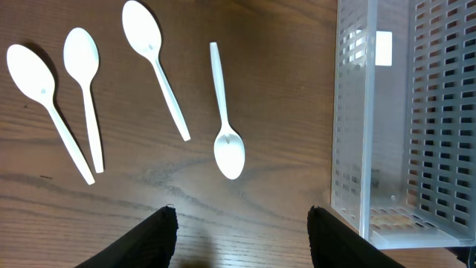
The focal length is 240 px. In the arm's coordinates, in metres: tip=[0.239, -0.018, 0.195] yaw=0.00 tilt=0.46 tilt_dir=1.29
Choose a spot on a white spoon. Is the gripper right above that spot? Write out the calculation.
White spoon: pixel (228, 147)
Spot straight below the gripper: (216, 159)
Error right in the picture ~ 0.014 m
Error up in the picture ~ 0.014 m
Picture right, in the arm's axes = (cos(yaw), sin(yaw)) = (cos(0.00), sin(0.00)) = (1.000, 0.000)
Picture up, in the arm's axes = (-sin(yaw), cos(yaw)) = (0.000, 1.000)
Move = error right * picture right + error up * picture up = 0.014 * (1.000, 0.000) + 0.014 * (0.000, 1.000) = (0.014, 0.014) m
New position = tip + move = (0.239, -0.018) + (0.014, 0.014) = (0.253, -0.004) m
Distance to move = sqrt(0.014**2 + 0.014**2) = 0.01980 m
Lined up (within 0.02 m)? 0.01980 < 0.02, so yes
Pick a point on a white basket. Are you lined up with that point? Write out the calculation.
White basket: pixel (404, 152)
Spot straight below the gripper: (216, 159)
Error right in the picture ~ 0.252 m
Error up in the picture ~ 0.008 m
Picture right, in the arm's axes = (cos(yaw), sin(yaw)) = (cos(0.00), sin(0.00)) = (1.000, 0.000)
Picture up, in the arm's axes = (-sin(yaw), cos(yaw)) = (0.000, 1.000)
Move = error right * picture right + error up * picture up = 0.252 * (1.000, 0.000) + 0.008 * (0.000, 1.000) = (0.252, 0.008) m
New position = tip + move = (0.239, -0.018) + (0.252, 0.008) = (0.491, -0.010) m
Distance to move = sqrt(0.252**2 + 0.008**2) = 0.252 m
Lined up (within 0.02 m)? 0.252 >= 0.02, so no
